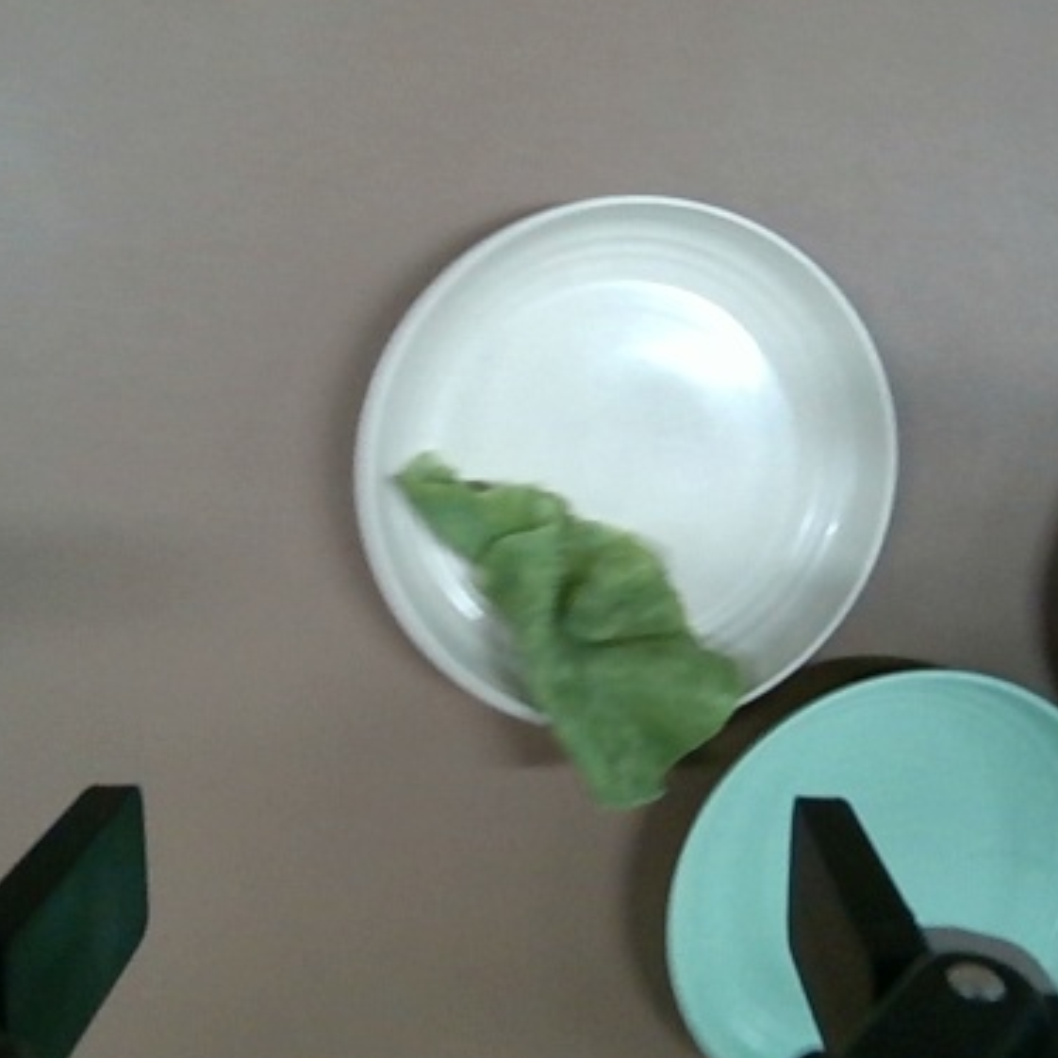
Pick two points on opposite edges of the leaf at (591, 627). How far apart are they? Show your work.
Actual size ≈ 12.7 cm
Endpoints: (485, 480), (686, 757)
Apparent size = √((686 − 485)² + (757 − 480)²) = 342 px
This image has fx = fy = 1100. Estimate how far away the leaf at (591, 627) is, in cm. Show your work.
Distance = focal length × actual size / apparent size = 1100 × 12.7 / 342 = 40.8 cm
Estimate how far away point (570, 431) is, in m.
0.41
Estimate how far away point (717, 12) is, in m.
0.40
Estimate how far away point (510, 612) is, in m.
0.41
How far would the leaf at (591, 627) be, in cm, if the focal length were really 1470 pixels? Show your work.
Distance = focal length × actual size / apparent size = 1470 × 12.7 / 342 = 54.6 cm
